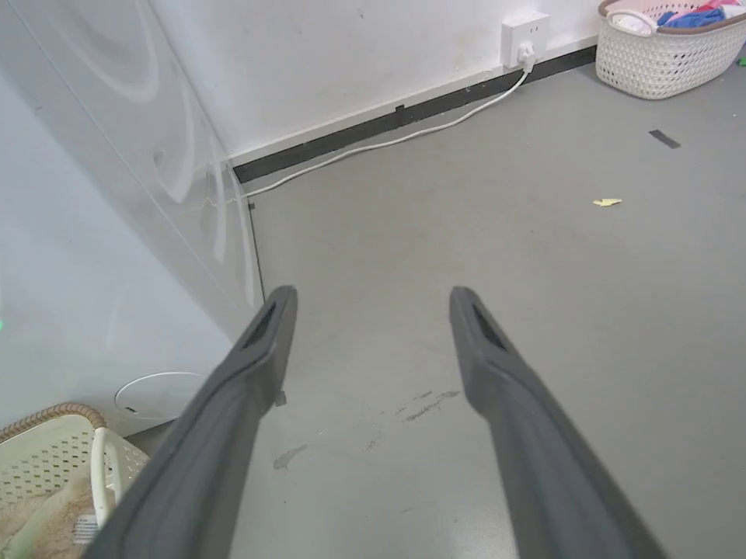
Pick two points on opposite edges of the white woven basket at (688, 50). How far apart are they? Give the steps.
Physical size ≈ 28.6 cm
Edge pixels: (597, 50), (740, 50)
Size in the image = 740 − 597 = 143 px
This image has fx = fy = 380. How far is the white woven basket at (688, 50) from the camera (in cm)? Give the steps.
Distance = focal length × physical size ÷ size in the image = 380 × 28.6 ÷ 143 = 76.0 cm
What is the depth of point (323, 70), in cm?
81.8
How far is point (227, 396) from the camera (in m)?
0.08
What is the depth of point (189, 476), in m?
0.07
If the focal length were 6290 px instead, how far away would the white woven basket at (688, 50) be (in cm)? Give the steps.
Distance = focal length × physical size ÷ size in the image = 6290 × 28.6 ÷ 143 = 1258.0 cm
